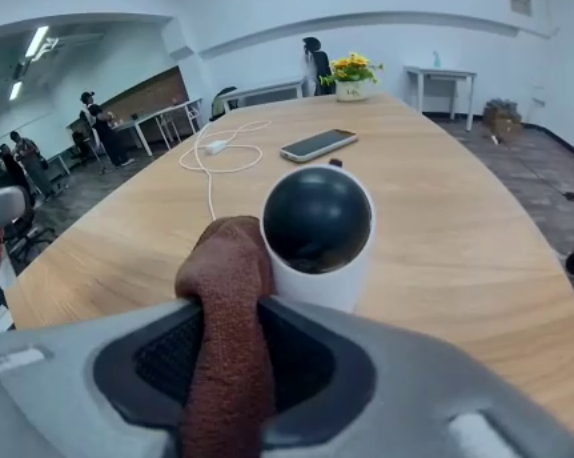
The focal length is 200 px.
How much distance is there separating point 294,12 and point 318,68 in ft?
3.34

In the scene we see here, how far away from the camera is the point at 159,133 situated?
3320 millimetres

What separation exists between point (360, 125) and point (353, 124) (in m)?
0.02

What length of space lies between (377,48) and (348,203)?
10.597 ft

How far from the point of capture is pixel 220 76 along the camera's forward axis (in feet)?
8.26

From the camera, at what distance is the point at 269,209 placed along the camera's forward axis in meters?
0.11

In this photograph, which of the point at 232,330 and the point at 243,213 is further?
the point at 243,213

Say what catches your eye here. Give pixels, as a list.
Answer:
- brown cloth (225, 277)

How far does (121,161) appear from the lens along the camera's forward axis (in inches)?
115.92

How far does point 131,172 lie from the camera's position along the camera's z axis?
2557 millimetres

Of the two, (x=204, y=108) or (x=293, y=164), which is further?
(x=204, y=108)

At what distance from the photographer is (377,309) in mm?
160

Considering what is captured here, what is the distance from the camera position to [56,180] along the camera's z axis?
10.695 feet

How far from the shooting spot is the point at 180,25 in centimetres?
168.6

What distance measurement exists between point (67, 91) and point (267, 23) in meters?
5.49

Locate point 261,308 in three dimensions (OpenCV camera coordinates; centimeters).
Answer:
(-1.0, 3.5, 8.8)

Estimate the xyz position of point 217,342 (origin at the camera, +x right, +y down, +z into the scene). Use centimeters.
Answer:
(-2.7, 5.0, 8.0)

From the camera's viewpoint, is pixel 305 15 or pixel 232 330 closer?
pixel 232 330
